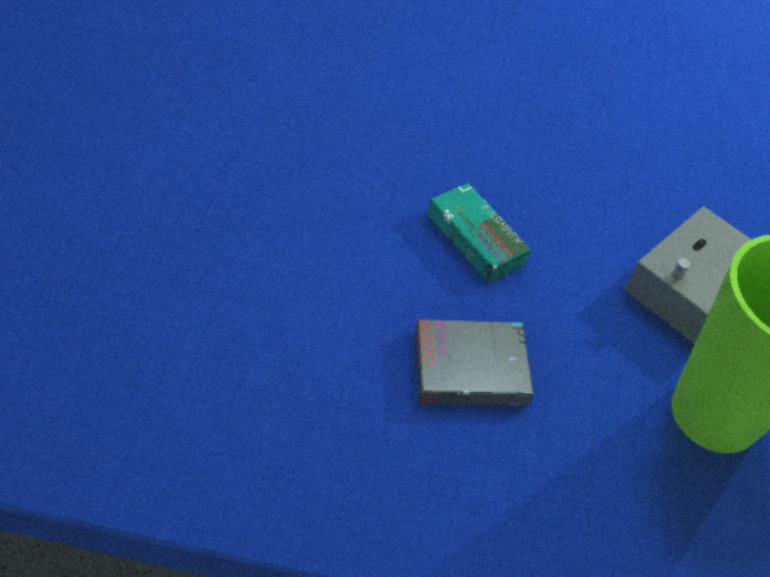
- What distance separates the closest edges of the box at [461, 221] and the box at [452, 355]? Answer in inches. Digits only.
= 1.3
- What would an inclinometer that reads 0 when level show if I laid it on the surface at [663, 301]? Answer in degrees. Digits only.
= 90
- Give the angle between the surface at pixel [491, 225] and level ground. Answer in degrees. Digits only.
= 0
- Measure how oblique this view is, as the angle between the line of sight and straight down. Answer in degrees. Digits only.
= 38
